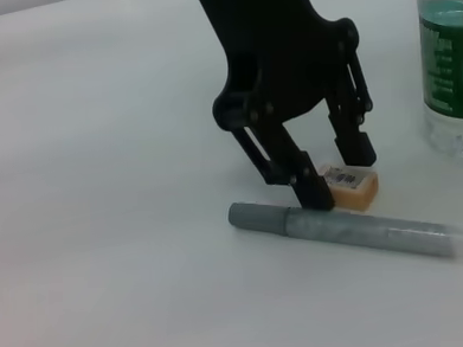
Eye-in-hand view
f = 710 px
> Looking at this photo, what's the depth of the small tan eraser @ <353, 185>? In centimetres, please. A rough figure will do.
38cm
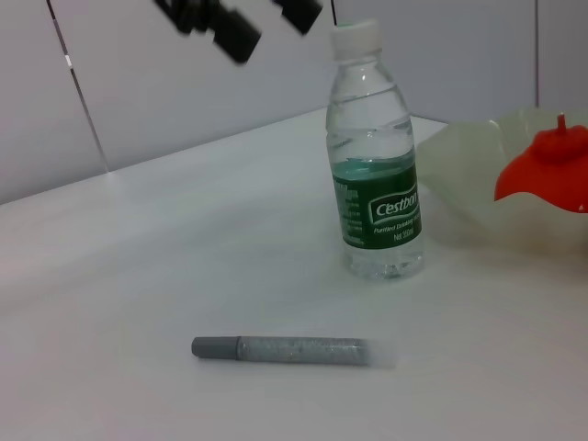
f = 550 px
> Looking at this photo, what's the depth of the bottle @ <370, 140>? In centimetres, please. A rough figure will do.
37cm
